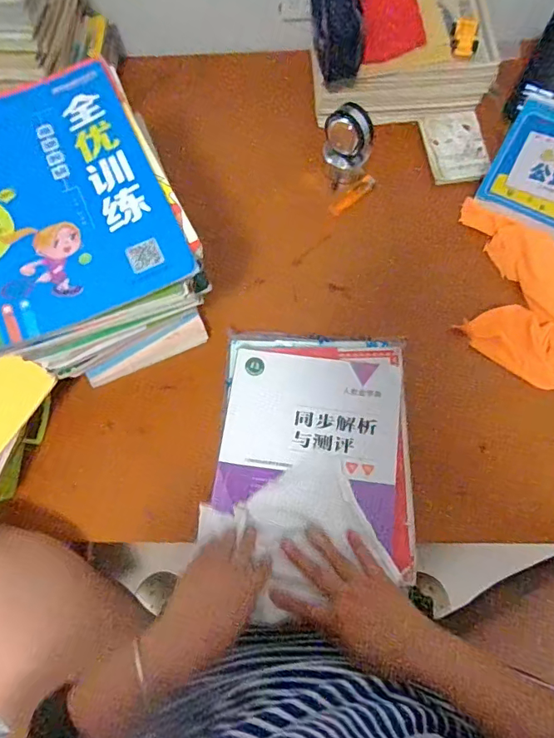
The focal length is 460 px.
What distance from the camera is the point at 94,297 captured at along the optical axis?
41.4 cm

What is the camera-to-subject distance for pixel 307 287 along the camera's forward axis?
0.67 meters

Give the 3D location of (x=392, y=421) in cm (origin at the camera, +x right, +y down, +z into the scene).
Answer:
(13.9, 6.4, 56.1)

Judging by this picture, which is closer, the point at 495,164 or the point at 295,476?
the point at 295,476

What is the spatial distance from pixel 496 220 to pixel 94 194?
1.756 feet

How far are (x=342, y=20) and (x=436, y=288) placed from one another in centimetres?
36.8

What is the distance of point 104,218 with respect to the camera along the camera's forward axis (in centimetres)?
44.1

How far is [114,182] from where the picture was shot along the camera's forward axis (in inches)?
17.84

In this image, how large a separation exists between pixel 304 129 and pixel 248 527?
0.61 m

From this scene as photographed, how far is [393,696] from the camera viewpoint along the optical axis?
395 mm

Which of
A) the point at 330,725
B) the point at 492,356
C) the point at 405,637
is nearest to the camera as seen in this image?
the point at 330,725

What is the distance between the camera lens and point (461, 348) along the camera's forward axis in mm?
625

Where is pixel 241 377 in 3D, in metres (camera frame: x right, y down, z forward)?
(-0.045, 0.011, 0.585)

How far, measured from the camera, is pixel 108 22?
764 millimetres

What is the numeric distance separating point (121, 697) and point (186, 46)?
3.047ft

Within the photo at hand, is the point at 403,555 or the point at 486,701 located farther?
the point at 403,555

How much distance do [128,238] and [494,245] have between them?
50.4 cm

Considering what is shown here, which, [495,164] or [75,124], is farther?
[495,164]

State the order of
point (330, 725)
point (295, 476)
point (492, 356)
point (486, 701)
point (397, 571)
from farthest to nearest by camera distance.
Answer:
point (492, 356) → point (295, 476) → point (397, 571) → point (486, 701) → point (330, 725)

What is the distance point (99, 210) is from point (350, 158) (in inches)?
16.06

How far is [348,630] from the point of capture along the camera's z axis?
0.46 metres

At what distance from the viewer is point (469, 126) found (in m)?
0.71

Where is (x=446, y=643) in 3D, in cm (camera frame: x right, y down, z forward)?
(15.6, 25.4, 42.8)
